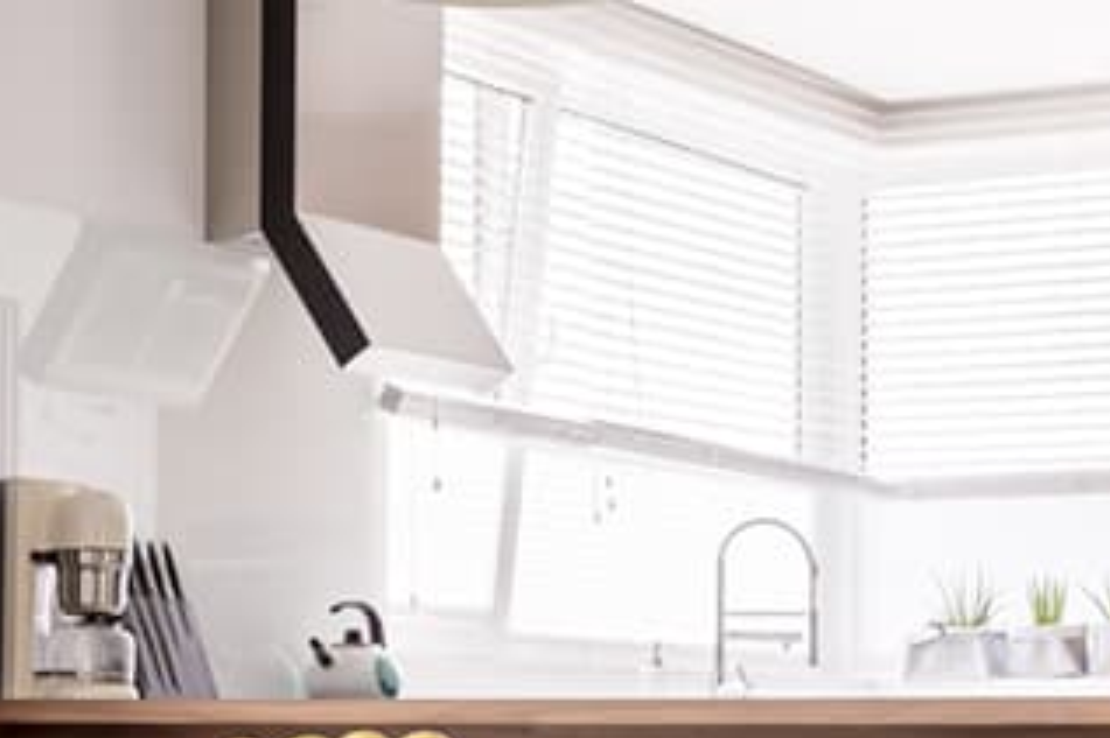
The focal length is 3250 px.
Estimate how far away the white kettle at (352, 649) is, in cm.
594.1
